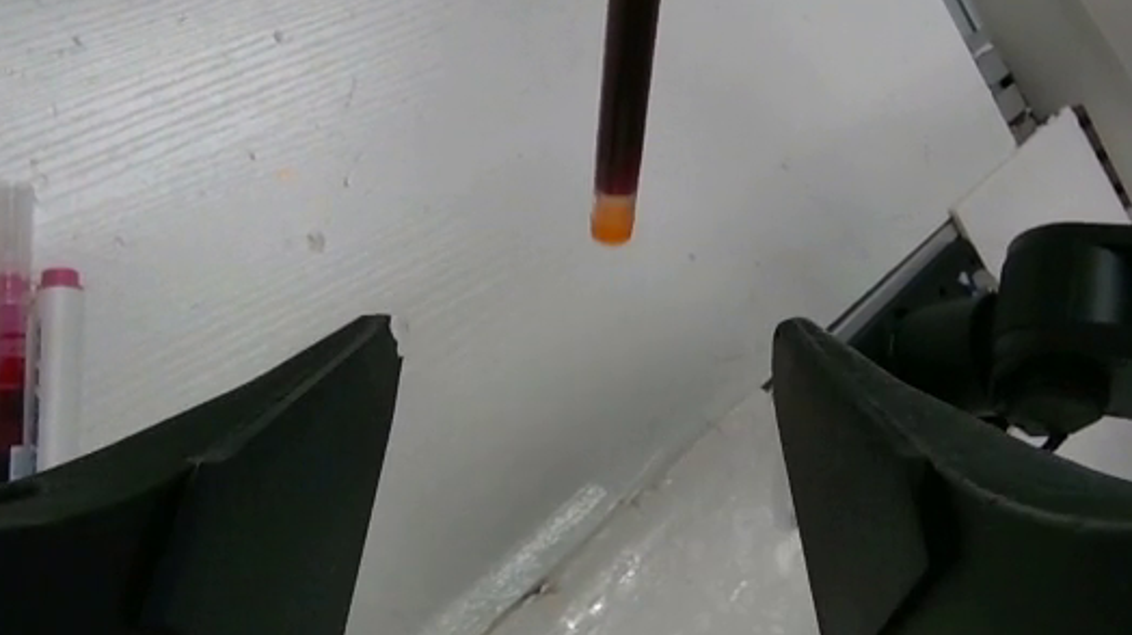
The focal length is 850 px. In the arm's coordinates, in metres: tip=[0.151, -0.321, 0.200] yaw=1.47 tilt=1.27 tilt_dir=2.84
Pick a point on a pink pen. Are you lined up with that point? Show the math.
Pink pen: pixel (1, 201)
Spot straight below the gripper: (319, 430)
Error right in the image ≈ -0.107 m
Error up in the image ≈ 0.067 m
Image right, in the arm's axes = (cos(yaw), sin(yaw)) = (cos(1.47), sin(1.47)) = (0.101, 0.995)
Image up, in the arm's axes = (-sin(yaw), cos(yaw)) = (-0.995, 0.101)
Move = error right × image right + error up × image up = -0.107 × (0.101, 0.995) + 0.067 × (-0.995, 0.101) = (-0.077, -0.100) m
Target = tip + move = (0.151, -0.321) + (-0.077, -0.100) = (0.074, -0.421) m
Distance to move = √((-0.077)² + (-0.100)²) = 0.126 m
Lined up (within 0.02 m)? 0.126 ≥ 0.02, so no
